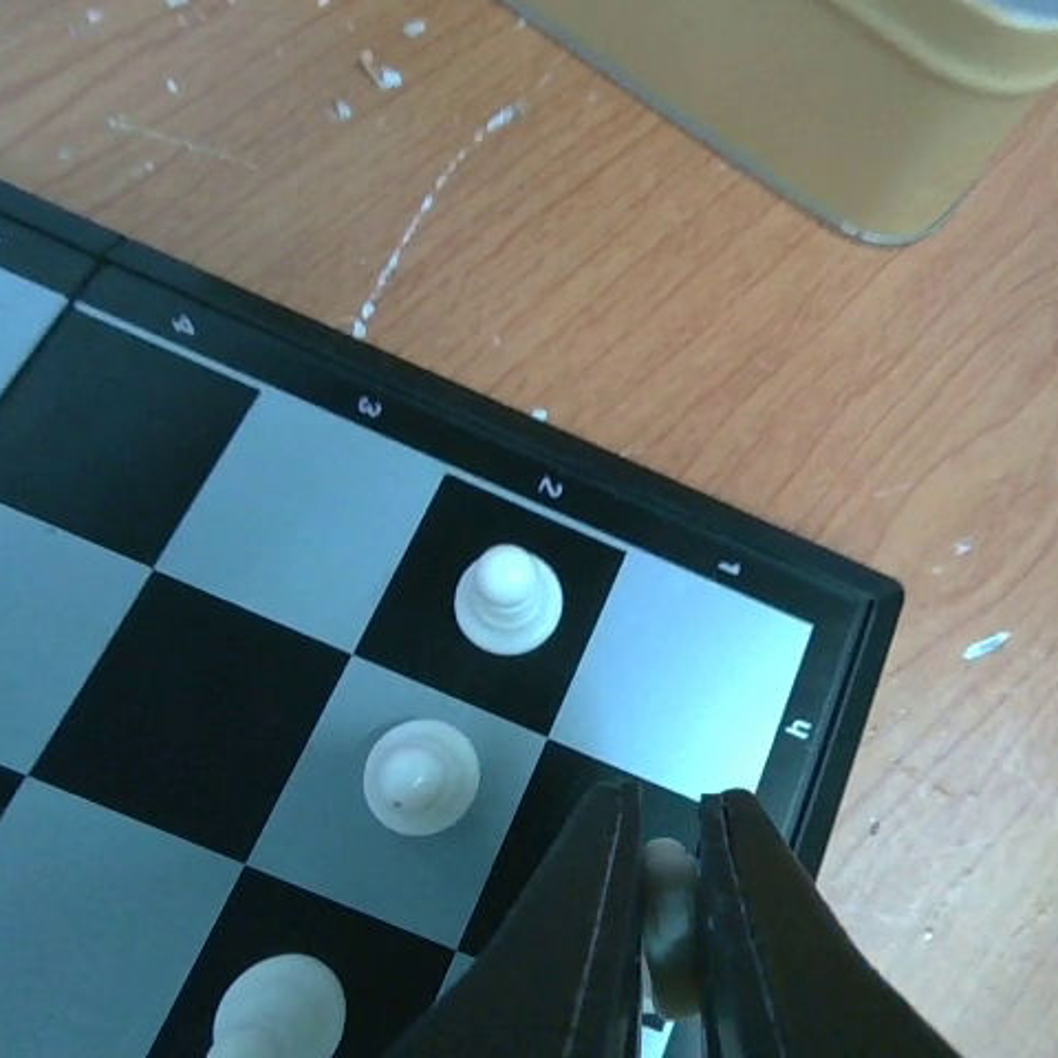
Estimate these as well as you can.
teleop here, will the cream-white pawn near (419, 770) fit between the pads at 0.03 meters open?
yep
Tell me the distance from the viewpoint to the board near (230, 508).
Around 12.9 centimeters.
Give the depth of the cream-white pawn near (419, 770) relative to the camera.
Estimated at 11.7 centimeters.
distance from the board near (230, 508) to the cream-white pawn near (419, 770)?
roughly 5.0 centimeters
